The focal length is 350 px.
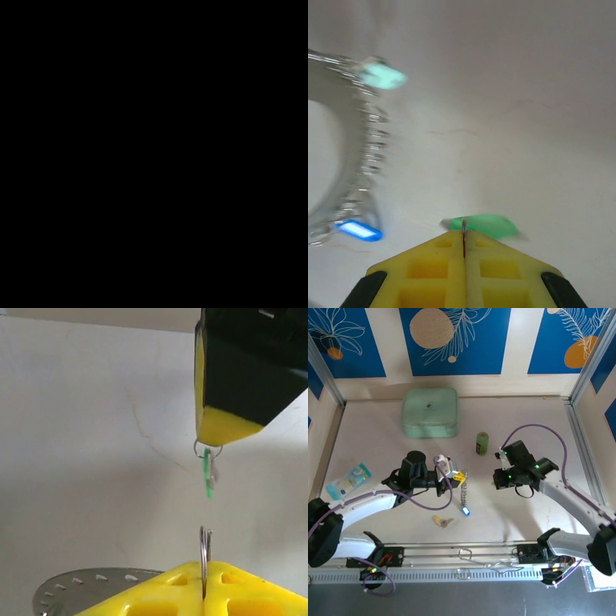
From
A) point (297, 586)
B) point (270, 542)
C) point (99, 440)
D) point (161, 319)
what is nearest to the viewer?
point (297, 586)

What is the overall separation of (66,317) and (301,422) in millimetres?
549

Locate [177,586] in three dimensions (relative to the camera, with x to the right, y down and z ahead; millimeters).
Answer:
(5, 28, 78)

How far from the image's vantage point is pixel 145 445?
38.9 centimetres

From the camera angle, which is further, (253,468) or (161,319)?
(161,319)

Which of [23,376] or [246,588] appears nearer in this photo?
[246,588]

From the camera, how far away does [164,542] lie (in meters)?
0.300

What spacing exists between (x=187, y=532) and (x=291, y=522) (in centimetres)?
9.4

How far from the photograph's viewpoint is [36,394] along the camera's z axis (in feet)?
1.567

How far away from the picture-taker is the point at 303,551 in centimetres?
27.9

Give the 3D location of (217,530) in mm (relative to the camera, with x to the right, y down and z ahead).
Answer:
(57, 61, 303)

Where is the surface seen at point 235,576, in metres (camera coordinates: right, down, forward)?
(0.019, 0.027, 0.080)

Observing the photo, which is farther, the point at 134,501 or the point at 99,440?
the point at 99,440

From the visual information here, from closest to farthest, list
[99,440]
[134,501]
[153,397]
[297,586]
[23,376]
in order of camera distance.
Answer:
[297,586], [134,501], [99,440], [153,397], [23,376]

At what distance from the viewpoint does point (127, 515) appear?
1.062 feet

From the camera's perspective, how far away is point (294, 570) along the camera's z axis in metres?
0.269

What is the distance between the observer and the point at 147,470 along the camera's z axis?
36.2 cm

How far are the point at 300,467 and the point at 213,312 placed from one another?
0.799ft

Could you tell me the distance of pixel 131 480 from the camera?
13.96 inches

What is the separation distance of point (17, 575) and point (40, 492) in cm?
8.6

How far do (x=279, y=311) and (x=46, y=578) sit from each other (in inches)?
10.02

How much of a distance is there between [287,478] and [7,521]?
0.269 meters

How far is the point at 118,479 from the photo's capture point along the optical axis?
35.6 cm
